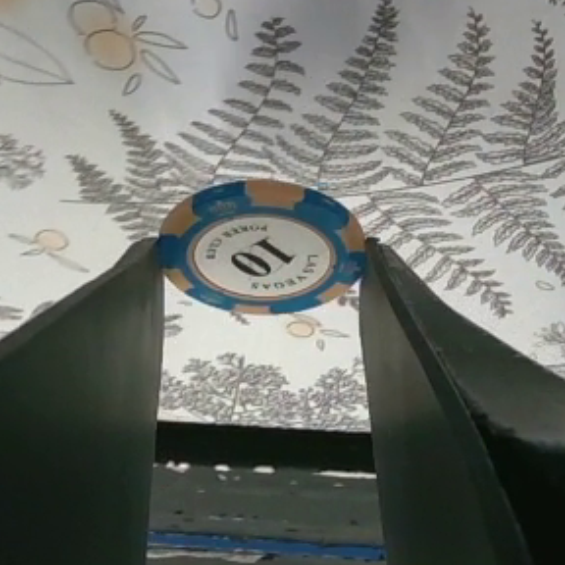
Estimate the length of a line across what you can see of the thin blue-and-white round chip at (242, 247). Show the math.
Physical size ≈ 3.7 cm
Edge pixels: (159, 247), (363, 247)
Size in the image = 363 − 159 = 204 px
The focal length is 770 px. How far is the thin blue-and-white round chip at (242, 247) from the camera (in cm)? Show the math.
Depth = focal length × physical size / size in the image = 770 × 3.7 / 204 = 14.0 cm
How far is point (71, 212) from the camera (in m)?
0.198
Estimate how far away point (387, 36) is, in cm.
15.3
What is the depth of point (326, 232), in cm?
13.8
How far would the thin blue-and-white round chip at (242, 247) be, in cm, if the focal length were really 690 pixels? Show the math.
Depth = focal length × physical size / size in the image = 690 × 3.7 / 204 = 12.5 cm
